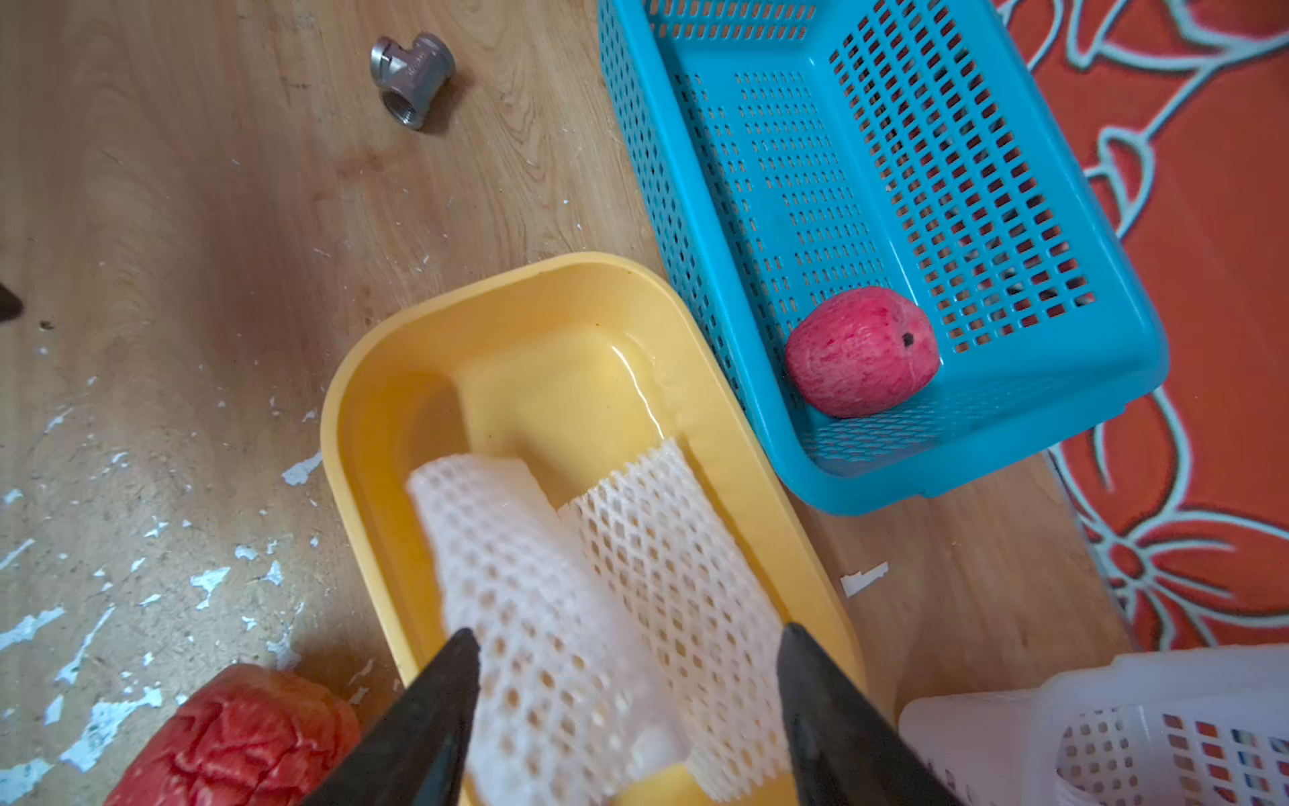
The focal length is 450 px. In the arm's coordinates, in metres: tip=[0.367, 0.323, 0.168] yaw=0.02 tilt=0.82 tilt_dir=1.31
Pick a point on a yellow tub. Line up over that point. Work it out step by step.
Yellow tub: pixel (362, 418)
Where the gripper would land: (566, 604)
Gap right in the image ≈ -0.088 m
Gap up in the image ≈ 0.068 m
Image right, in the arm's axes = (cos(yaw), sin(yaw)) = (cos(0.02), sin(0.02)) = (1.000, 0.020)
Image up, in the arm's axes = (-sin(yaw), cos(yaw)) = (-0.020, 1.000)
Move = gap right × image right + gap up × image up = -0.088 × (1.000, 0.020) + 0.068 × (-0.020, 1.000) = (-0.089, 0.066) m
Target = tip + move = (0.367, 0.323) + (-0.089, 0.066) = (0.278, 0.389) m
Length of the move = √((-0.089)² + 0.066²) = 0.111 m
Lined up to begin with (within 0.02 m)? 0.111 ≥ 0.02, so no
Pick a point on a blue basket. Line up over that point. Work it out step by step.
Blue basket: pixel (803, 175)
Where the gripper would land: (566, 604)
Gap right in the image ≈ 0.178 m
Gap up in the image ≈ 0.281 m
Image right, in the arm's axes = (cos(yaw), sin(yaw)) = (cos(0.02), sin(0.02)) = (1.000, 0.020)
Image up, in the arm's axes = (-sin(yaw), cos(yaw)) = (-0.020, 1.000)
Move = gap right × image right + gap up × image up = 0.178 × (1.000, 0.020) + 0.281 × (-0.020, 1.000) = (0.172, 0.285) m
Target = tip + move = (0.367, 0.323) + (0.172, 0.285) = (0.539, 0.608) m
Length of the move = √(0.172² + 0.285²) = 0.333 m
Lined up to begin with (within 0.02 m)? 0.333 ≥ 0.02, so no
